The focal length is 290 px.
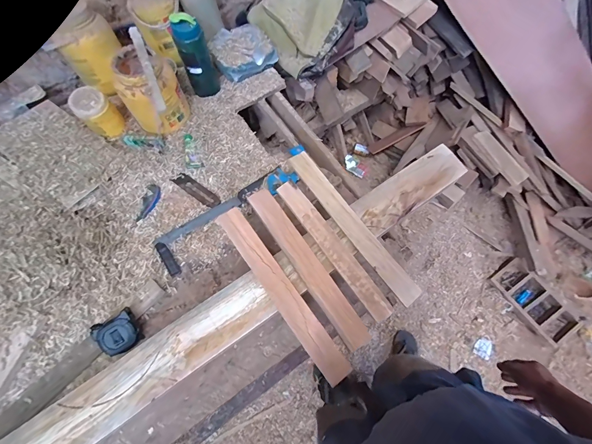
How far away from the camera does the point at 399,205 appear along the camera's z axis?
2.370 feet

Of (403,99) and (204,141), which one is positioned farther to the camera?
(403,99)

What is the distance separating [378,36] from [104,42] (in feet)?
3.38

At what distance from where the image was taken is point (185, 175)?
0.88 metres

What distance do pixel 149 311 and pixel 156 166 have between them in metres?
0.41

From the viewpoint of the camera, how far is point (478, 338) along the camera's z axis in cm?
135.8

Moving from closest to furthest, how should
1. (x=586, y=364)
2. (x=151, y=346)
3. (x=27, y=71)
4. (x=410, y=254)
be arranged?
1. (x=151, y=346)
2. (x=410, y=254)
3. (x=27, y=71)
4. (x=586, y=364)

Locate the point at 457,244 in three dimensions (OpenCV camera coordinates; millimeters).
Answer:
(786, 108, 1411)

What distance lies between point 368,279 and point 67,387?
71.2 cm

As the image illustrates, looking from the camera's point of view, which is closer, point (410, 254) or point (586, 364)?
point (410, 254)

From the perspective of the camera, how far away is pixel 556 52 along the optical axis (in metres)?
1.40

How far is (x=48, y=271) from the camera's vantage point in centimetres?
69.4

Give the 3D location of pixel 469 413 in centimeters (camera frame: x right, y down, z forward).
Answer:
(19.4, 21.4, 32.4)

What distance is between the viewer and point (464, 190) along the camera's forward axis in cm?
138.6

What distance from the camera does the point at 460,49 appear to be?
1.30 m

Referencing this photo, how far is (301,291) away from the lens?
2.117 feet

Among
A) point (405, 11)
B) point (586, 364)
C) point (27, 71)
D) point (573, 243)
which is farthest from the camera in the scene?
point (573, 243)

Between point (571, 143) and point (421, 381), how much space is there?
5.579 ft

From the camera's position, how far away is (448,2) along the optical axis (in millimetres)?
1166

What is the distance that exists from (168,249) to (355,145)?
1.15 metres

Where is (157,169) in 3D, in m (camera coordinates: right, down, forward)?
(-0.409, -0.154, 0.857)

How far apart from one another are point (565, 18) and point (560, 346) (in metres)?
1.50

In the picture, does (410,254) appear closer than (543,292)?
Yes
